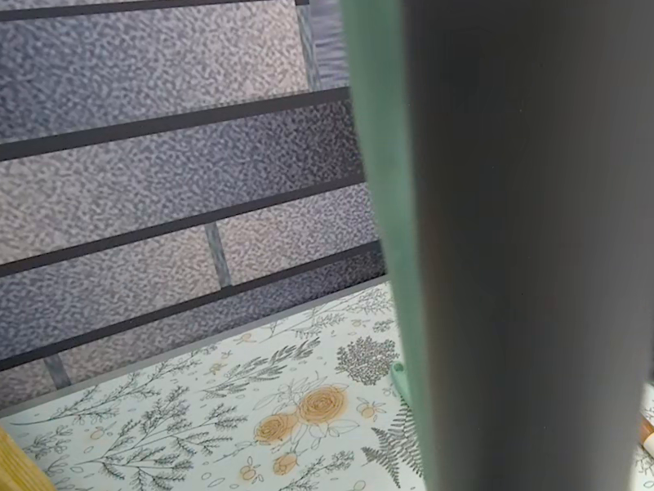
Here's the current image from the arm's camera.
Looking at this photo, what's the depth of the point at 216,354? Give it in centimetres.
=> 59.9 cm
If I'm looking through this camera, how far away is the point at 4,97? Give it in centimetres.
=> 51.2 cm
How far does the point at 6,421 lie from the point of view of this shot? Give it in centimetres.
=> 58.1 cm
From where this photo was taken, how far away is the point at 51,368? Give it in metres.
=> 0.622 m
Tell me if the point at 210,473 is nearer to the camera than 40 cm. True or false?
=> false
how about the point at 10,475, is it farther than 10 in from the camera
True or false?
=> true
